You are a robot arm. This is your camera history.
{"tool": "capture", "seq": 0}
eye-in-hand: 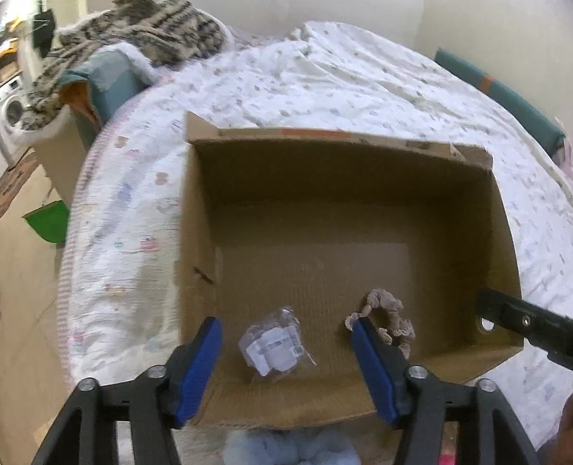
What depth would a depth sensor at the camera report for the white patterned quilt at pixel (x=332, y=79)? Around 69.5cm.
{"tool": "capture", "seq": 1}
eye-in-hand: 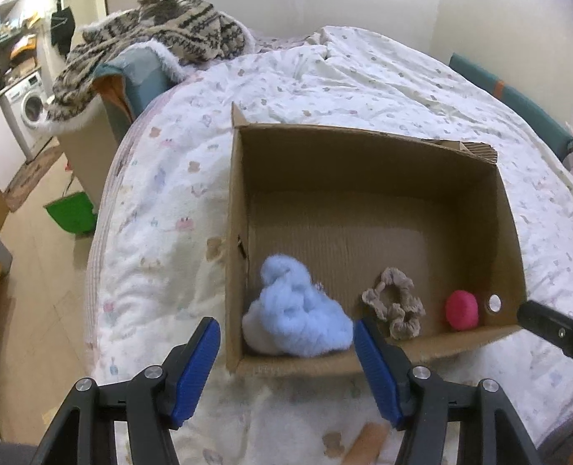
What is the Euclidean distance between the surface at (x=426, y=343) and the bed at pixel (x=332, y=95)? Around 68.1cm.
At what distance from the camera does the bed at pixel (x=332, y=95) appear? Around 66.2cm.
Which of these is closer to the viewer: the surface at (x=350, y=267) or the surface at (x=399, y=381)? The surface at (x=399, y=381).
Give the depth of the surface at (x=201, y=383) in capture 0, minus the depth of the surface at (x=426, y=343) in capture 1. -12.0cm.
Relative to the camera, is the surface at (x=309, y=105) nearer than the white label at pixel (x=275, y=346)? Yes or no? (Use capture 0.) No.
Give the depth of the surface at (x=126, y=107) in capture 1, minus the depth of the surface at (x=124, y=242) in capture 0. 11.1cm.
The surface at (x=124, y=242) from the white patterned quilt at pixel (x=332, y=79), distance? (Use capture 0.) Around 73.9cm.
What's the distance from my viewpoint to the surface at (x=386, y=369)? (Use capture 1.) Around 7.4cm.
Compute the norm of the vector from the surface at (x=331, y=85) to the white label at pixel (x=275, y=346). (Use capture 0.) Around 72.1cm.
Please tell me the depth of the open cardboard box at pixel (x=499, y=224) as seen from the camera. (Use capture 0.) Around 19.0cm.
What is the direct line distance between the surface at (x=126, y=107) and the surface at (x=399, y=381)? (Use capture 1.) Around 53.0cm.
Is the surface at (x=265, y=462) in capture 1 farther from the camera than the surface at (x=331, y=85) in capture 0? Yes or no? No.
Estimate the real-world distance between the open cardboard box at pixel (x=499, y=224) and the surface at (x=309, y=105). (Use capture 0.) Around 50.4cm.
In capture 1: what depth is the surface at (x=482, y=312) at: Around 22.9cm.
